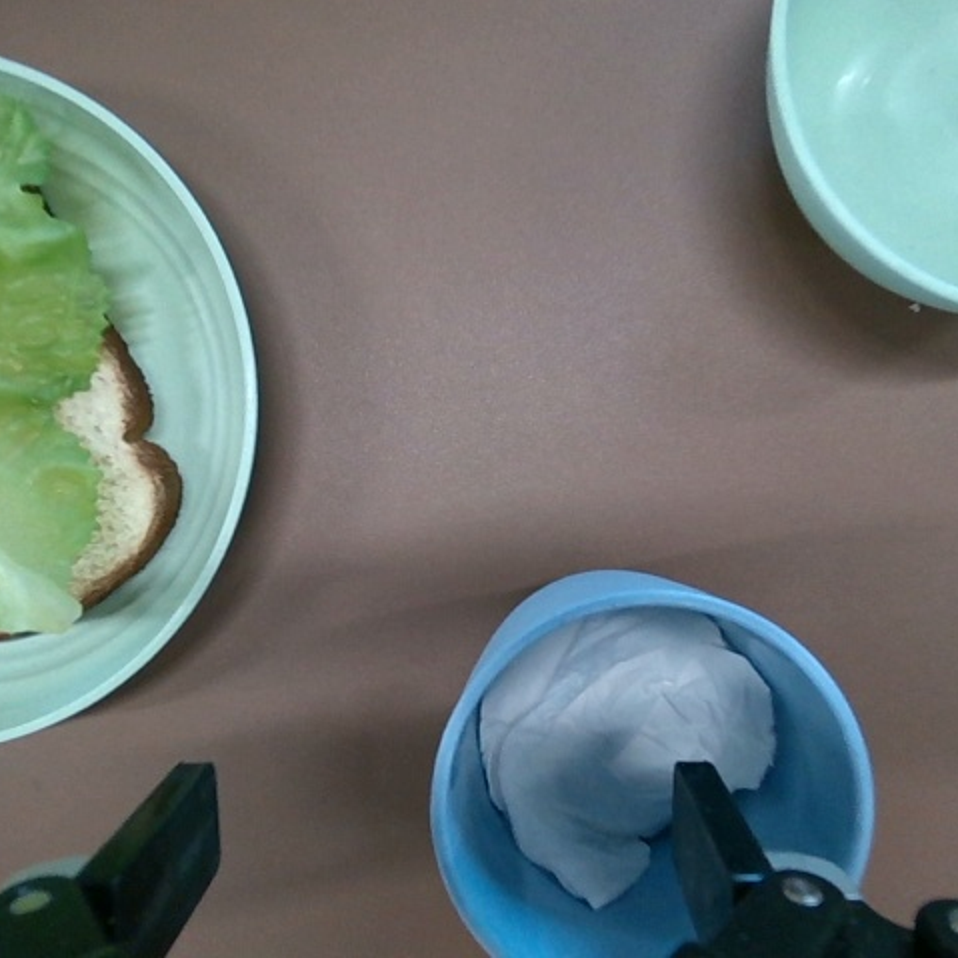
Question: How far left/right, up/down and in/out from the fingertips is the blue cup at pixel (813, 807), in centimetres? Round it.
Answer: right: 8 / down: 0 / back: 1

